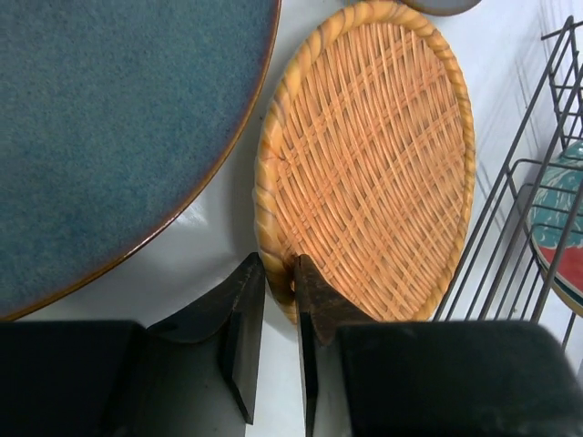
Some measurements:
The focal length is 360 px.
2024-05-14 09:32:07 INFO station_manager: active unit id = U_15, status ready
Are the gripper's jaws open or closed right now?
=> The gripper is nearly closed, with only a narrow gap between its fingertips at the rim of the woven piece.
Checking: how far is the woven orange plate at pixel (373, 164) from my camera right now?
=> 18.6 centimeters
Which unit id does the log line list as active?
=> The active unit id is U_15.
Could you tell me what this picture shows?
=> A dark gripper reaches to the rim of a round, woven, orange-tan tray on a white surface, with a large dark teal plate on the left and a black wire rack holding a dish on the right.
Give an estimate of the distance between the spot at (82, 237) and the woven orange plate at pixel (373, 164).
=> 13.9 centimeters
